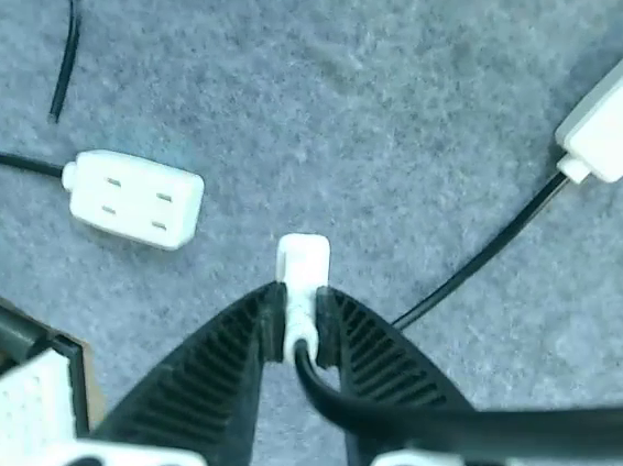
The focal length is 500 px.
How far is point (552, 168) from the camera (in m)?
0.210
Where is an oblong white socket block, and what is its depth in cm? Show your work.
Location: (137, 197)
Edge pixels: (62, 176), (197, 217)
Apparent span = sqrt((197 - 62)^2 + (217 - 176)^2) = 141 px
True span ≈ 5.9 cm
Distance from the camera = focal length * true span / apparent span = 500 * 5.9 / 141 = 20.9 cm
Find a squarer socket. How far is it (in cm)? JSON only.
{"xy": [622, 111], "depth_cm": 18.5}
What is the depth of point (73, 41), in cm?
20.6
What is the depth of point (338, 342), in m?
0.110
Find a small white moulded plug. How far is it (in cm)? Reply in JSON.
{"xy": [303, 258], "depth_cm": 14.0}
